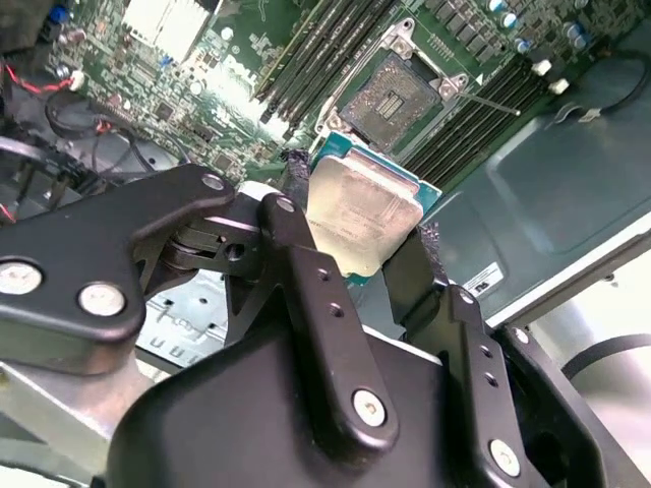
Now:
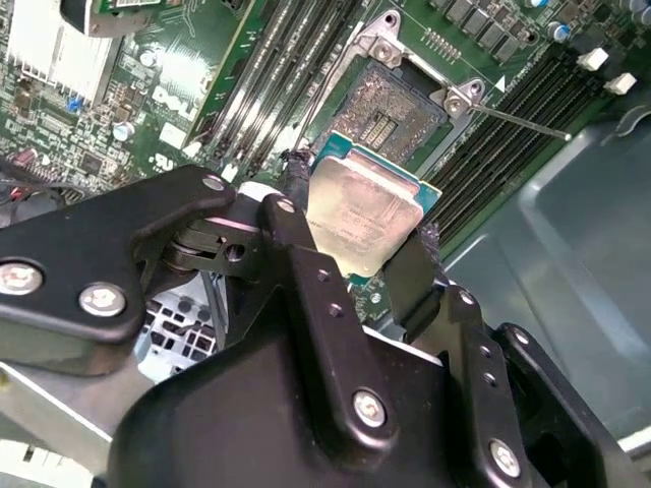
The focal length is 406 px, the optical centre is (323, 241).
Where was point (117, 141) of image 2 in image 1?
[188, 95]
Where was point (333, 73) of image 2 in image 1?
[362, 59]
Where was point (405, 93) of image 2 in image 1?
[412, 78]
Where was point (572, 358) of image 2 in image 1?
[511, 260]
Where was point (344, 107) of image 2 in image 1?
[367, 85]
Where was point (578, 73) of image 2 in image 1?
[531, 76]
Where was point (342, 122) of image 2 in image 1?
[364, 96]
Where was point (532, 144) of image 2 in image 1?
[498, 125]
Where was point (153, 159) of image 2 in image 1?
[214, 111]
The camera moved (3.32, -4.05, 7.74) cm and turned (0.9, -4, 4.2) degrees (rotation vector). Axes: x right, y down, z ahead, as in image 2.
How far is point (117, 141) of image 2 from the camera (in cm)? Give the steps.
Same point in image 1: (188, 95)
Lens distortion: small
With the camera's turn undone = (188, 95) rotated by (-0.9, 4, -4.2) degrees = (210, 114)
Shift in x = 210 - 117 = 93 px
Pixels from centre = 210 - 323 = -113 px
Depth = (focal length · move right - pixels from centre · move ahead) / shift = (406 · 3.32 - (-113) · 7.74) / 93 = (1347.92 - (-874.62)) / 93 = 2222.54 / 93 = 23.9 cm
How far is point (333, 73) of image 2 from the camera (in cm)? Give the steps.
Same point in image 1: (362, 59)
Lens distortion: small
With the camera's turn undone = (362, 59) rotated by (-0.9, 4, -4.2) degrees = (377, 62)
Shift in x = 377 - 333 = 44 px
Pixels from centre = 377 - 323 = 54 px
Depth = (focal length · move right - pixels from centre · move ahead) / shift = (406 · 3.32 - 54 · 7.74) / 44 = (1347.92 - 417.96) / 44 = 929.96 / 44 = 21.1 cm
